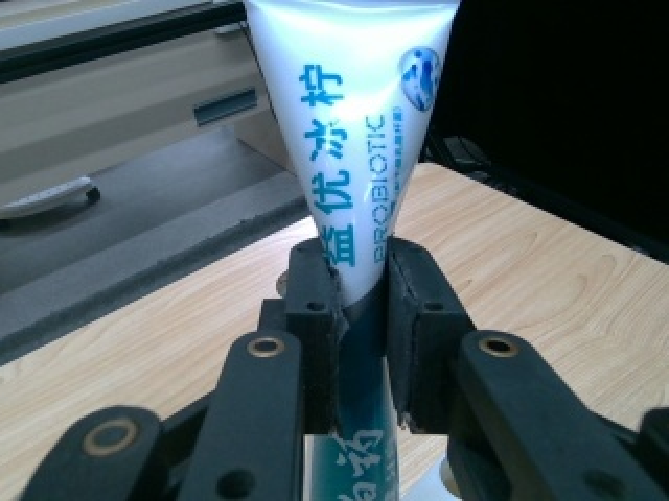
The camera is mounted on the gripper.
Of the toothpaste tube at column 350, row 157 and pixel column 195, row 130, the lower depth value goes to the toothpaste tube at column 350, row 157.
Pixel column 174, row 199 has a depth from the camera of 1.72m.
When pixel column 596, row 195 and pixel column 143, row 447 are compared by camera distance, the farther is pixel column 596, row 195.
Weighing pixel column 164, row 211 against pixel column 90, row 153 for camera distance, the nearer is pixel column 90, row 153.
